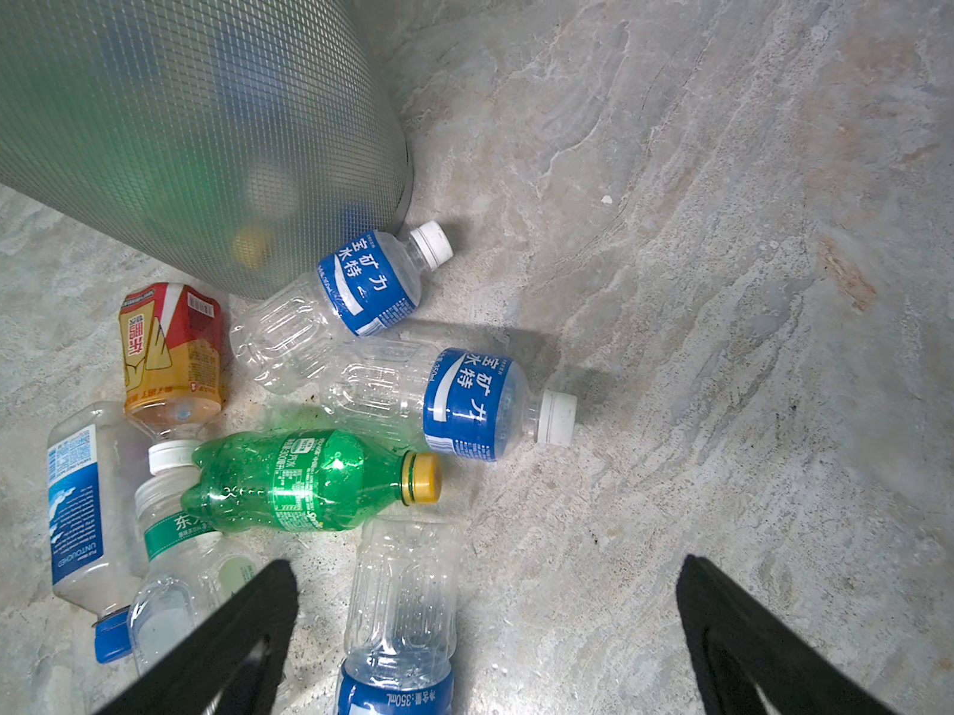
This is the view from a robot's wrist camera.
Question: Starting above the flat bottle near (76, 507), does the gripper need to move right in the image to reach the green bottle near (294, 480)?
Answer: yes

Question: If the gripper was sweeping leftward in the camera view to line up with the orange bottle near (173, 346) and stopped now, which describes its error, stopped short or overshot?
Answer: stopped short

Question: If you index the photo as a matrix with rows counted from the top, does the orange bottle near (173, 346) sit in an earlier row than the green bottle near (294, 480)?
Answer: yes

Question: In standard image pixel coordinates, would the check x(the flat bottle near (76, 507)) > x(the green bottle near (294, 480)) pass?
Answer: no

